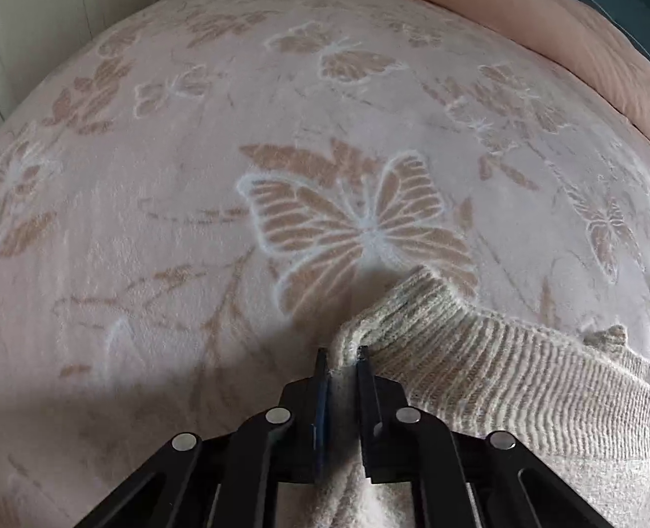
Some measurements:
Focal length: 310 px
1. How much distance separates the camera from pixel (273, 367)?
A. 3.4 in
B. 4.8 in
B
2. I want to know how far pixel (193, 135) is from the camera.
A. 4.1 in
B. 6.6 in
B
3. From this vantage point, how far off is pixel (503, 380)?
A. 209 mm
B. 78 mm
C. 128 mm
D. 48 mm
C
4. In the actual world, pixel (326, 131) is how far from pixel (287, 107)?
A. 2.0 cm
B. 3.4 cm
B
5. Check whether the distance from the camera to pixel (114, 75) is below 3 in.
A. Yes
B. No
B
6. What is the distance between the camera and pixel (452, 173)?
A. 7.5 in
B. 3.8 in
A
